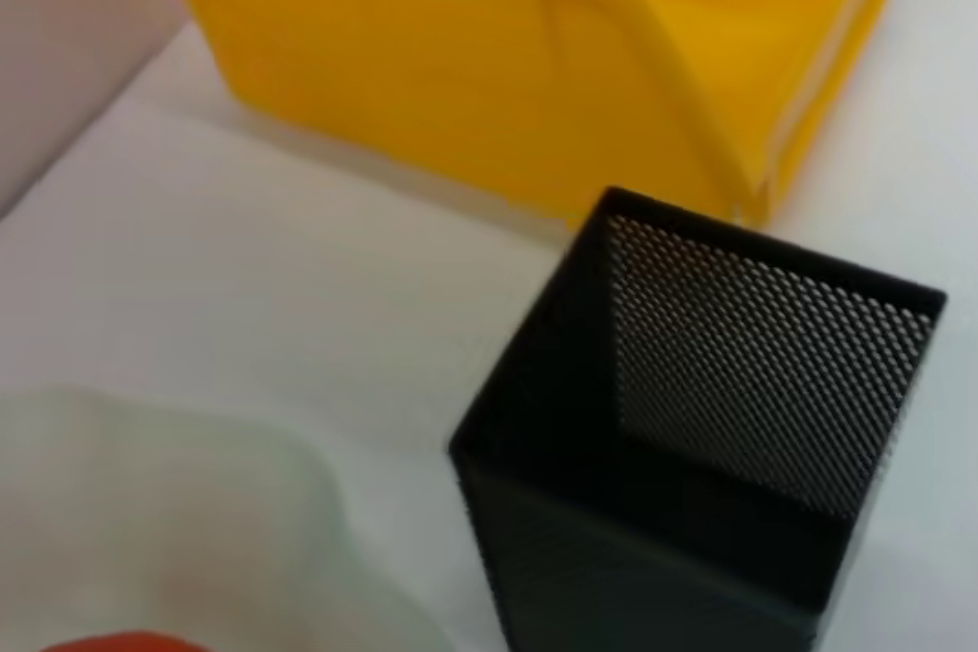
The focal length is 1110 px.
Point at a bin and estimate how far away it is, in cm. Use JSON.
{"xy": [528, 32], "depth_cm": 29.1}
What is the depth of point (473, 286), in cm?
35.5
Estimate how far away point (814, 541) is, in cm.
29.0
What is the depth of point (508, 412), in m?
0.224
